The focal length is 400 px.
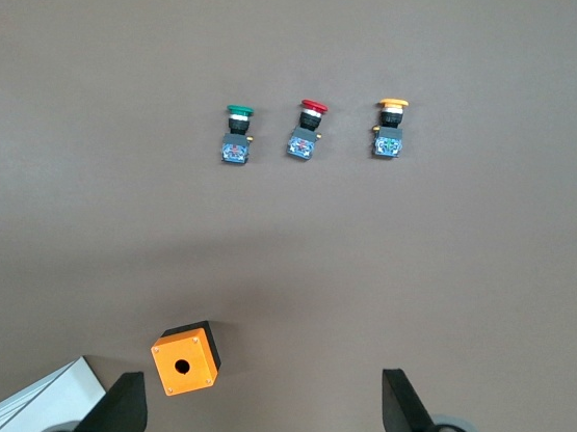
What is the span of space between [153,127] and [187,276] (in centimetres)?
22.7

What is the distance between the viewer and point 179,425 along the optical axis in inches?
25.26

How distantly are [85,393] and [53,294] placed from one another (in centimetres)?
15.9

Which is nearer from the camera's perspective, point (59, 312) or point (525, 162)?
point (525, 162)

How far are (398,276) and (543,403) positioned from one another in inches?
12.42

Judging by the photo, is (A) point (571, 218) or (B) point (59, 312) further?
(B) point (59, 312)

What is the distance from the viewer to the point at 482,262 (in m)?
0.60

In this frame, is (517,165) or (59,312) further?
(59,312)

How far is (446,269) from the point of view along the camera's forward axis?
59.9 cm

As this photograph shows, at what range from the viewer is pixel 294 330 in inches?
24.31

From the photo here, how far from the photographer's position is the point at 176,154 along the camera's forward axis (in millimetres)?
592

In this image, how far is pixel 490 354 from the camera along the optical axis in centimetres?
61.3

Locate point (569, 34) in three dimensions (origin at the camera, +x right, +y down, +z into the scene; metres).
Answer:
(0.386, -0.250, 0.557)

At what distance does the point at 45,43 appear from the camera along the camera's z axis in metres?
0.58

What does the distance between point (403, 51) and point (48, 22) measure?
0.50m

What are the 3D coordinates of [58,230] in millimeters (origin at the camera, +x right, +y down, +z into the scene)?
(-350, 22, 609)

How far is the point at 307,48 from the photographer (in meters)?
0.57

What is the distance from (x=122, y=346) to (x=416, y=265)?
18.70 inches

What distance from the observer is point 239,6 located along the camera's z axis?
0.56m

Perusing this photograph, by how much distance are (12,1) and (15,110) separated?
14.8cm

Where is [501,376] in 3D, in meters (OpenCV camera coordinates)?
(0.335, 0.253, 0.617)
